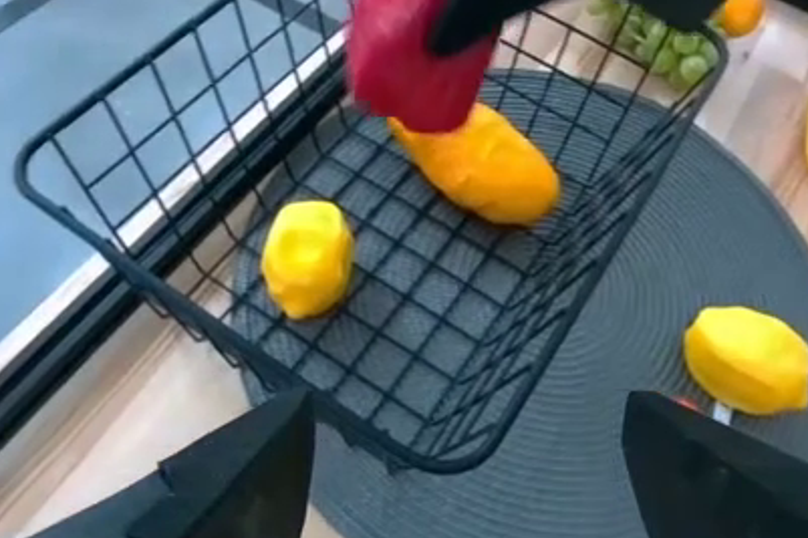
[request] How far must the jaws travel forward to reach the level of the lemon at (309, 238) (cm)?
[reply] Estimated 24.2cm.
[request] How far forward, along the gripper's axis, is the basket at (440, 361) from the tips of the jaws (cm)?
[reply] The basket at (440, 361) is 24.0cm ahead.
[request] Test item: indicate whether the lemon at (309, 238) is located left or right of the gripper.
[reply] Left for the lemon at (309, 238).
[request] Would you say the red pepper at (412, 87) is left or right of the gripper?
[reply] It's left for the red pepper at (412, 87).
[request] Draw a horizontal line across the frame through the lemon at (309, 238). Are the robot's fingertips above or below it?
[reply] The robot's fingertips appear below the lemon at (309, 238) in the frame.
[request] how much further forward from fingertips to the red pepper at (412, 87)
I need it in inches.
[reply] Looks like 6.9in.
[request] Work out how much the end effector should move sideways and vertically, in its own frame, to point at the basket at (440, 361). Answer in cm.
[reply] It's 0.1cm to the left and 9.9cm down in the gripper's frame.
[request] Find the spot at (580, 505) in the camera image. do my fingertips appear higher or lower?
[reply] The fingertips are higher in the camera image.
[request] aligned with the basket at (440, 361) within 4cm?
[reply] no
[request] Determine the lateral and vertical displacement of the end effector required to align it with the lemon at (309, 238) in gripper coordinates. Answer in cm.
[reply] The in-plane displacement from the gripper axis to the lemon at (309, 238) amounts to 7.1cm to the left and 2.8cm down.
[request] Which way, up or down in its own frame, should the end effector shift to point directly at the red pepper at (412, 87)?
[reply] The gripper should go up.
